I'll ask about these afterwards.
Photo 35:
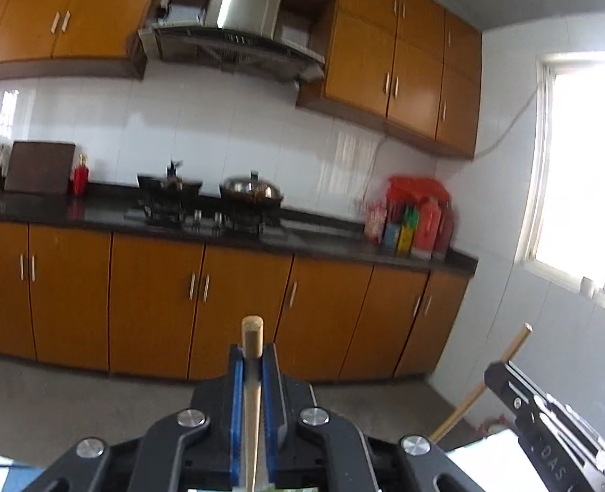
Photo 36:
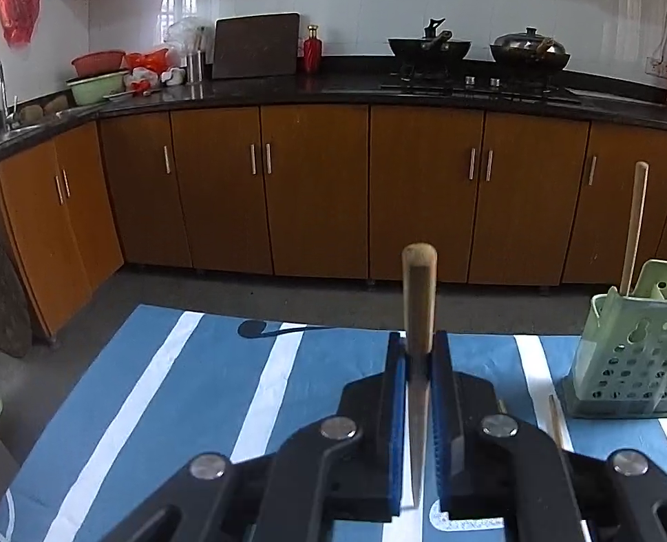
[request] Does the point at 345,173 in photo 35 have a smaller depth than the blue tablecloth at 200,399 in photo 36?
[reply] No.
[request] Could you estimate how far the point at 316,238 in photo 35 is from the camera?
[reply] 1.66 m.
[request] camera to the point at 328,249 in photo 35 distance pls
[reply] 1.48 m.
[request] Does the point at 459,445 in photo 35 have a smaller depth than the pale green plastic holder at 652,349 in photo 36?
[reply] No.
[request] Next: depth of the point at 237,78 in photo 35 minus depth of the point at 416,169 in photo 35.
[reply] -0.52 m.
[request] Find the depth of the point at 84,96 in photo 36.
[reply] 1.66 m.
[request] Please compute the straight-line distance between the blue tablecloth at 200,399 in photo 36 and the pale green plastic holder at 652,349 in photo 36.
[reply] 0.40 m.
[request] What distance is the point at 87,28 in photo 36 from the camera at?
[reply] 1.81 m.
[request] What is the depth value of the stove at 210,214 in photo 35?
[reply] 1.44 m.
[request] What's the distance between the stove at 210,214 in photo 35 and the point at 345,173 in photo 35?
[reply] 0.90 m.
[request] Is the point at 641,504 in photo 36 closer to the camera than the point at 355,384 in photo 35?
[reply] Yes.
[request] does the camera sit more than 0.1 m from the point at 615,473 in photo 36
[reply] No.
